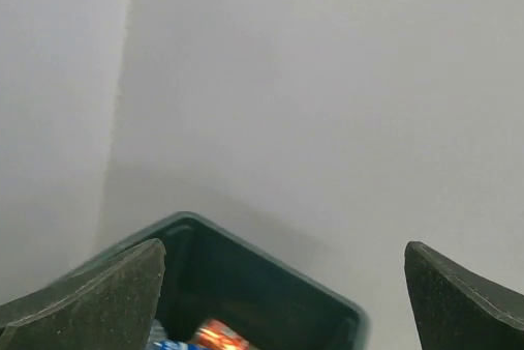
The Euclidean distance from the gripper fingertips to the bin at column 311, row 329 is 38.7 cm.
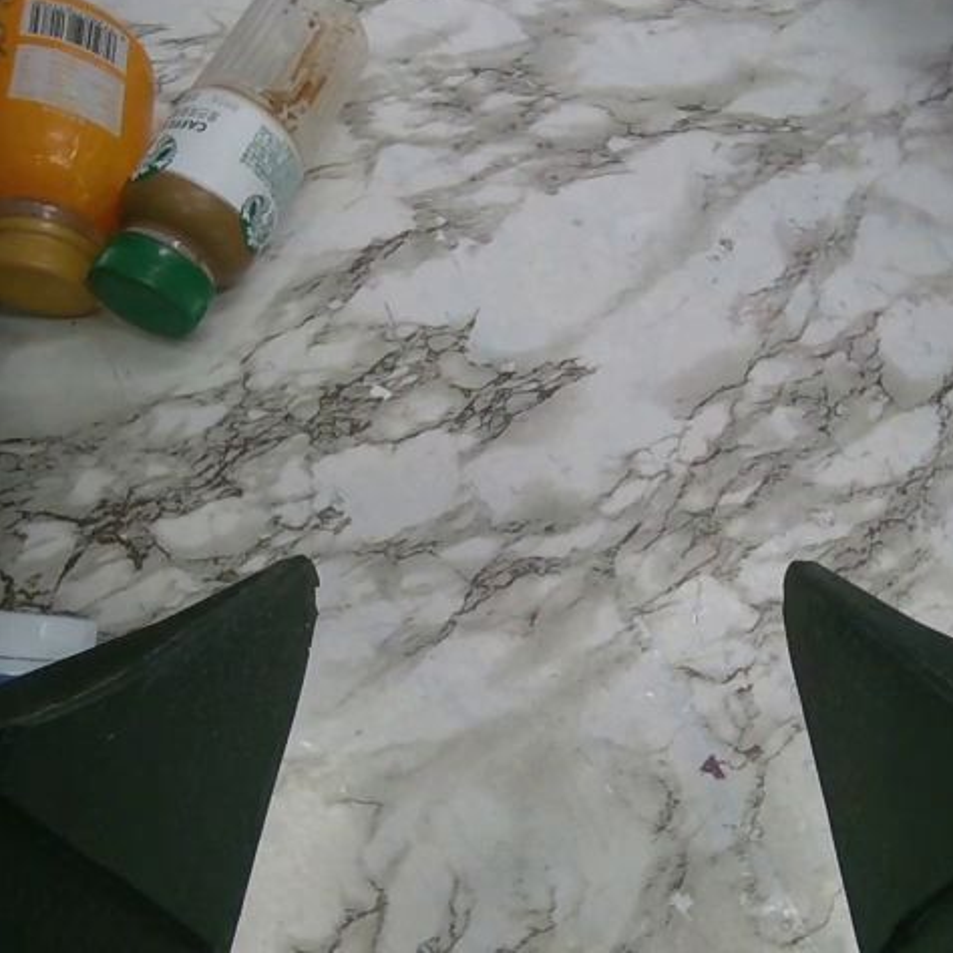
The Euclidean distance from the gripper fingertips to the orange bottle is 27.7 cm.
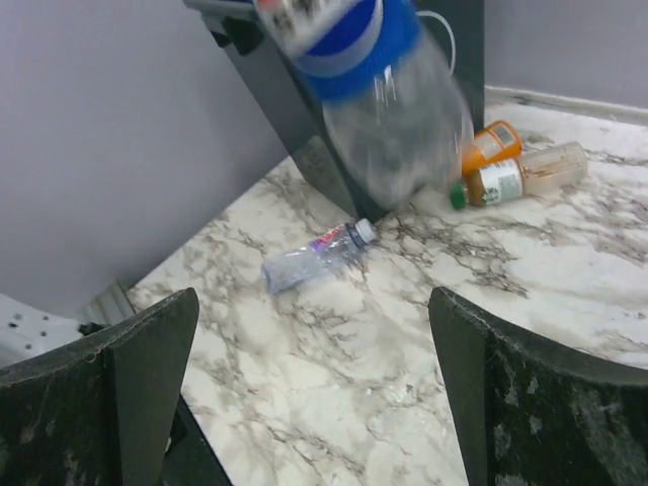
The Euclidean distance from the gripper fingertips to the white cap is 41.6 cm.
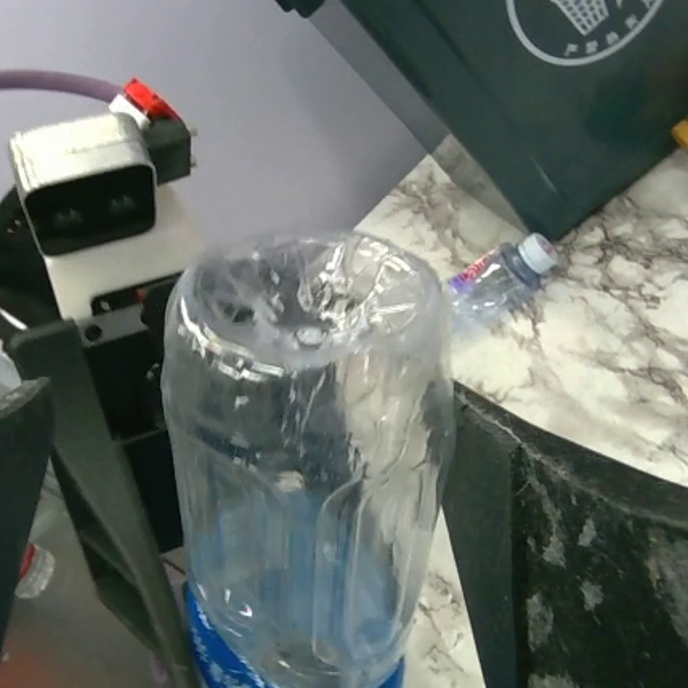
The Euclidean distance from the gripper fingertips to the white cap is 44.9 cm.
